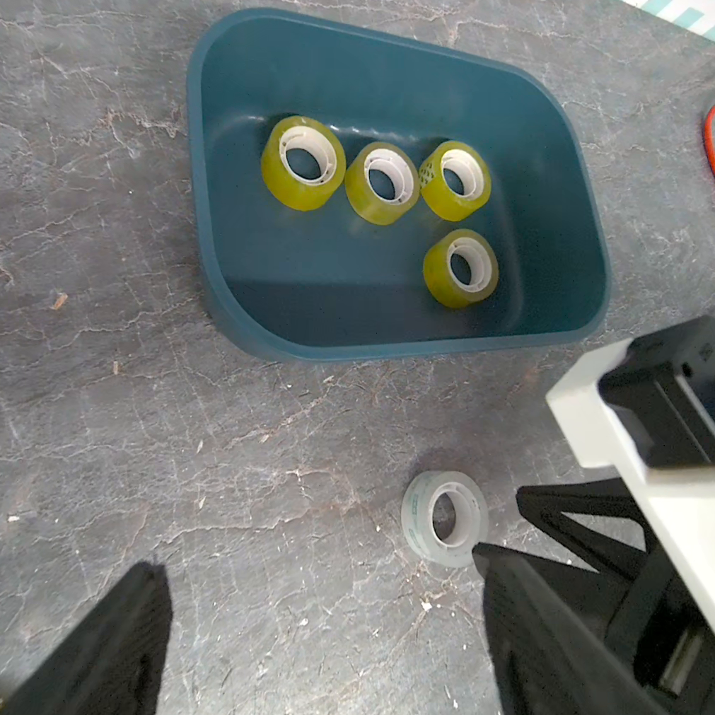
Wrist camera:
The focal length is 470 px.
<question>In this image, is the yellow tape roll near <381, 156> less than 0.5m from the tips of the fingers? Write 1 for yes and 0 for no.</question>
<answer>1</answer>
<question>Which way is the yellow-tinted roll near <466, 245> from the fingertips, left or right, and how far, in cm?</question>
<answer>9.9cm to the right</answer>
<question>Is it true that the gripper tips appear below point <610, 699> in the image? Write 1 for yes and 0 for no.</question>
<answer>0</answer>
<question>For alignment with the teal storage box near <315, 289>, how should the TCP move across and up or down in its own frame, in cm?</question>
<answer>0.1cm to the left, then 2.1cm down</answer>
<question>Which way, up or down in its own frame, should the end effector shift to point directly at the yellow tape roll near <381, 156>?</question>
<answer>up</answer>
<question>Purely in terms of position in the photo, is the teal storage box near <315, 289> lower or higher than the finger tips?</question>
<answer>higher</answer>
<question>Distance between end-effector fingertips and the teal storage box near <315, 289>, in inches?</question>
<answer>7.7in</answer>
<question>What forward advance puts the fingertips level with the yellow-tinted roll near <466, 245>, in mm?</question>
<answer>242mm</answer>
